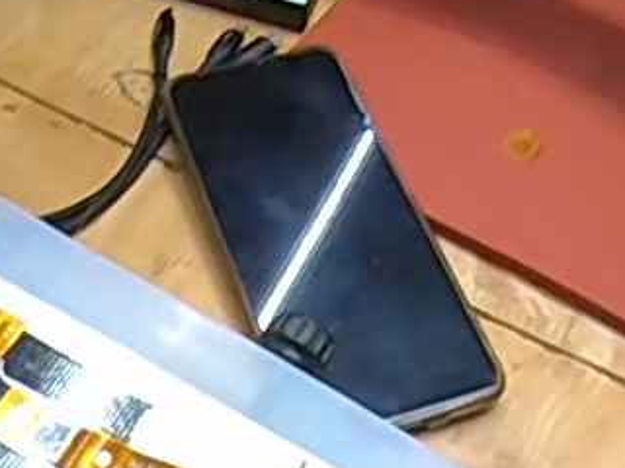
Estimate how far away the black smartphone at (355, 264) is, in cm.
42.8
